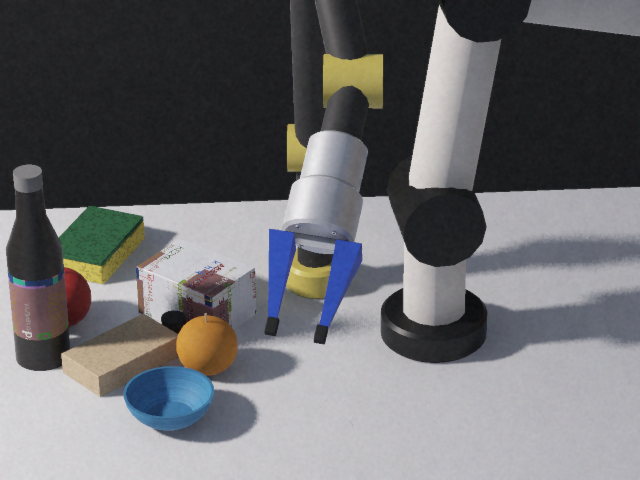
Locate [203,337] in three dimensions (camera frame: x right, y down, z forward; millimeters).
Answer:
(-124, 104, 2440)

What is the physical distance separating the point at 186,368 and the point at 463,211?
33.6 centimetres

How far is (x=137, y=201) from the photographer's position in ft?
10.205

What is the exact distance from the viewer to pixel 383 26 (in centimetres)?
299.7

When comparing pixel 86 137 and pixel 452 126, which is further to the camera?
pixel 86 137

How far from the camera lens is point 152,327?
2510 millimetres

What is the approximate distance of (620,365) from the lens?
2.485m

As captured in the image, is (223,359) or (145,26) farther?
(145,26)

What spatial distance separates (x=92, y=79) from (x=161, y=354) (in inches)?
25.09

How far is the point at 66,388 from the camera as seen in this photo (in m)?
2.458

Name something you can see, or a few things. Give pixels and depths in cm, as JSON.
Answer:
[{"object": "bowl", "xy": [169, 397], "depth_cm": 243.0}, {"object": "bottle", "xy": [36, 278], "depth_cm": 242.6}]

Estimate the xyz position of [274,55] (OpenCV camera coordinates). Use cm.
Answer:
(-6.0, -24.2, 300.9)

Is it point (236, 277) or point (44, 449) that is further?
point (236, 277)

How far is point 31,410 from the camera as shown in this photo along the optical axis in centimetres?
242.3

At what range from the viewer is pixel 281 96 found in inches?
119.73

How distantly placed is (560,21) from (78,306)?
0.621 metres

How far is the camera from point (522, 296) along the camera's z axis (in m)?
2.606

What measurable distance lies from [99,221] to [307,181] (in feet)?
1.998
